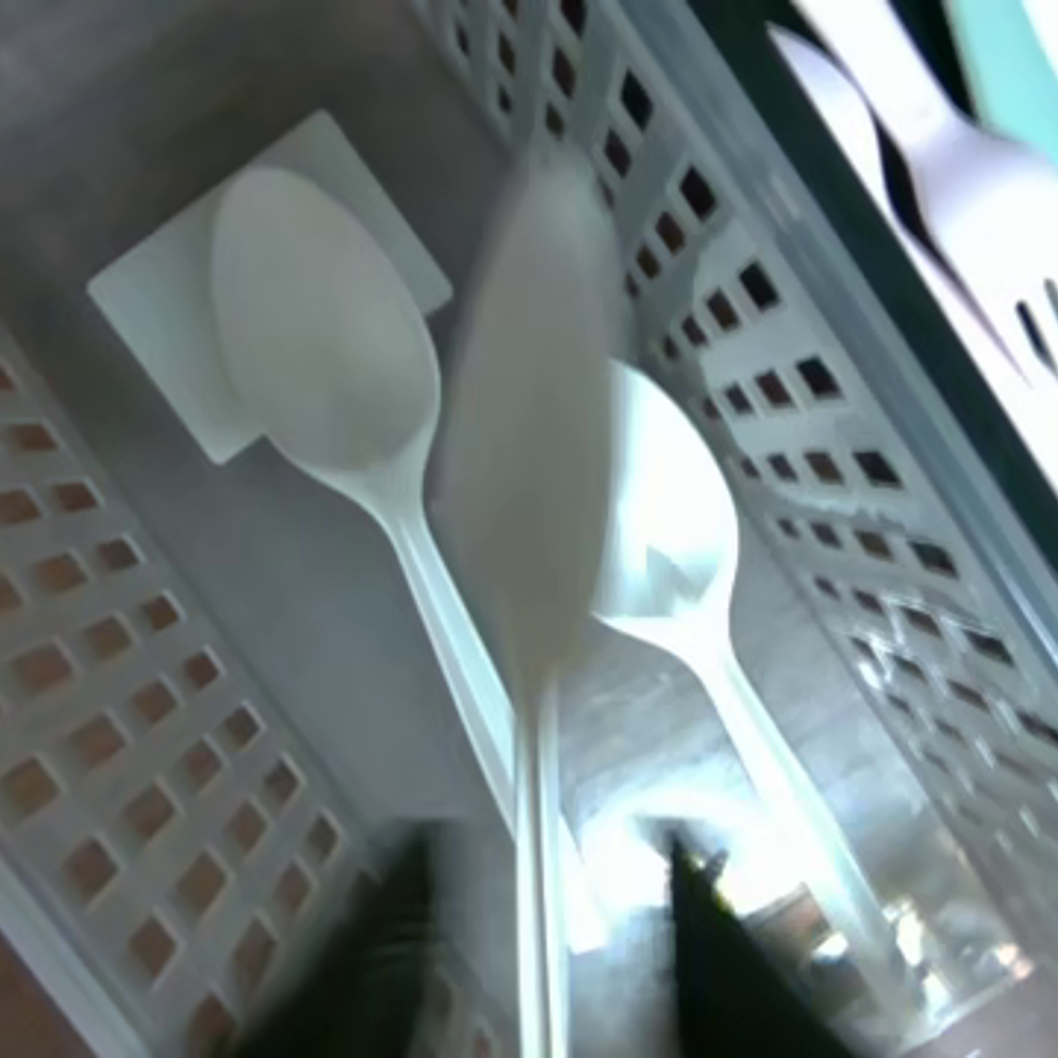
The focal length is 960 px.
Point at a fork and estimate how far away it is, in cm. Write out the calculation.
Position in the image: (994, 204)
Opposite edges: (920, 215), (1020, 148)
Apparent size = √((1020 − 920)² + (215 − 148)²) = 120 px
Actual size ≈ 2.3 cm
Distance from the camera = focal length × actual size / apparent size = 960 × 2.3 / 120 = 18.4 cm
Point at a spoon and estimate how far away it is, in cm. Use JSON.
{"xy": [668, 562], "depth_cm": 18.7}
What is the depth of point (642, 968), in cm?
20.4
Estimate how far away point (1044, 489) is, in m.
0.109
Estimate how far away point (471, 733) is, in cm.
19.9
